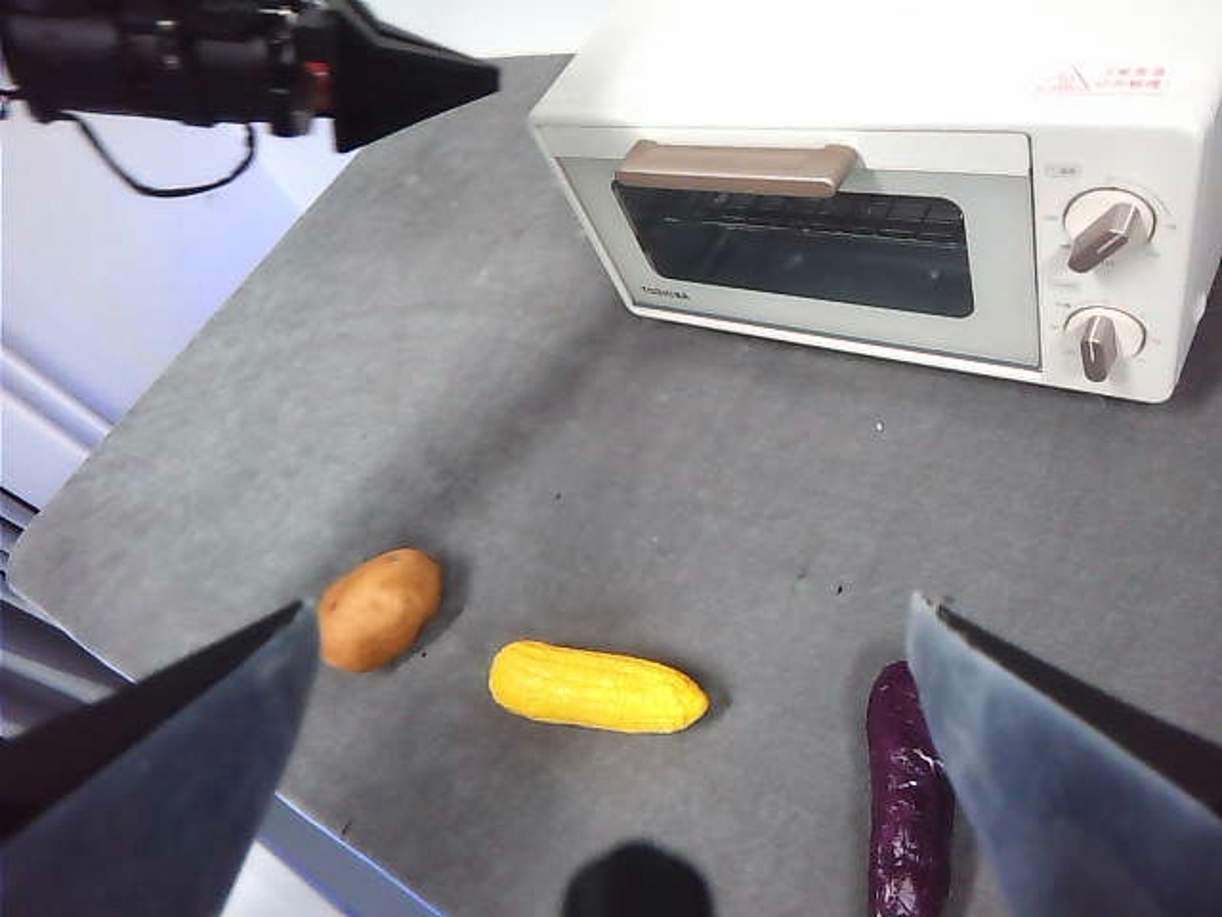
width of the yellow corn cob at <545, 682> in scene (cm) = 4.0
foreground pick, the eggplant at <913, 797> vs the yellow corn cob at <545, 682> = eggplant
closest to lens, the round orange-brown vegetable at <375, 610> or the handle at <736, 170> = handle
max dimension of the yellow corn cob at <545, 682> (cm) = 13.0
